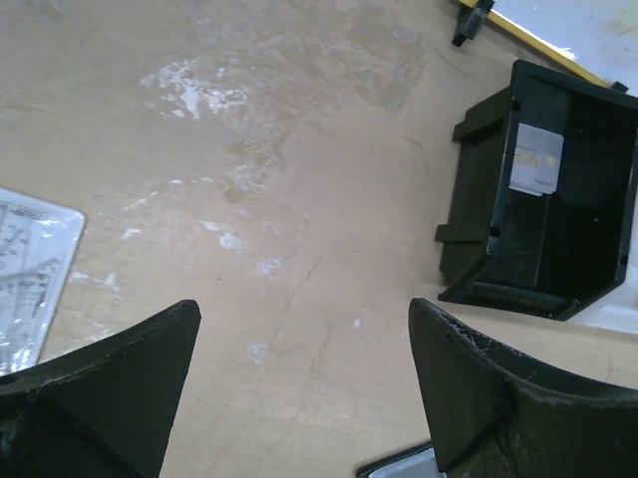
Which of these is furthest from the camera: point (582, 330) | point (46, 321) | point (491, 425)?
point (582, 330)

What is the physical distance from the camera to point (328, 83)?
1.051ft

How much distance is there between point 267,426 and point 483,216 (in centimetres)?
23.4

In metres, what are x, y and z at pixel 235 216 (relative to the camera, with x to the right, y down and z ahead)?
(-0.069, -0.020, 0.305)

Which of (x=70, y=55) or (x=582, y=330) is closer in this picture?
(x=70, y=55)

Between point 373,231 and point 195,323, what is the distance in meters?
0.209

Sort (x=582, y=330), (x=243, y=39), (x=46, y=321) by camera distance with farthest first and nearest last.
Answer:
(x=582, y=330) > (x=243, y=39) > (x=46, y=321)

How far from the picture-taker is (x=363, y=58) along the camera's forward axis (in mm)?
326

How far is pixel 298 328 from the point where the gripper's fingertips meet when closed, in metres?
0.173

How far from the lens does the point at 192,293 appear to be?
29.8 cm

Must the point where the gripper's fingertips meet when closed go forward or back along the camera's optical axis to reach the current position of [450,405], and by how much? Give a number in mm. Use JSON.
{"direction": "back", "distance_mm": 46}

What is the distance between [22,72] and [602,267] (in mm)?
456

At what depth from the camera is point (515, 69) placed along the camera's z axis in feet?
0.880

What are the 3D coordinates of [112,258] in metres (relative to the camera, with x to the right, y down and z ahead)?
(-0.158, 0.012, 0.286)

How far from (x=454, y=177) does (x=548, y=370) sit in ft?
0.942

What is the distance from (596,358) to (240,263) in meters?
0.353

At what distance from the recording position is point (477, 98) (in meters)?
0.348

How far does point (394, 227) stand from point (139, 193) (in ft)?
0.672

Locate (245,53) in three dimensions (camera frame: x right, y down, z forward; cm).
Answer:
(-6.2, -15.1, 30.7)

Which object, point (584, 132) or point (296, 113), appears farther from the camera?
point (584, 132)

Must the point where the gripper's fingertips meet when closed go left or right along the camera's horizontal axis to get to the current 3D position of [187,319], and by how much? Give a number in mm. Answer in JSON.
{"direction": "left", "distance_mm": 39}

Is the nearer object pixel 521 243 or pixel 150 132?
pixel 150 132

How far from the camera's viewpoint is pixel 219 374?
302 millimetres

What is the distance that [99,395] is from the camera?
8.0 cm

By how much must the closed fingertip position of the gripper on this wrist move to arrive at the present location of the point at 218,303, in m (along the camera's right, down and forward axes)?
(-0.074, 0.023, 0.154)

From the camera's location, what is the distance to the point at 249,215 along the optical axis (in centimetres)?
30.7

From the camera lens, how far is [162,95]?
294 mm
